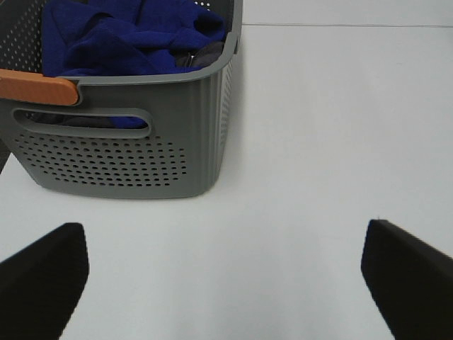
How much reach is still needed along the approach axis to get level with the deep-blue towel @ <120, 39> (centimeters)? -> 32.4 cm ahead.
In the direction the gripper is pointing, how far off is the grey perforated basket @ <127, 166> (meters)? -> Close to 0.235 m.
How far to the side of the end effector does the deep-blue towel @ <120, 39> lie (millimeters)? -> Something like 115 mm left.
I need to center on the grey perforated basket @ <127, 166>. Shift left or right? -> The grey perforated basket @ <127, 166>? left.
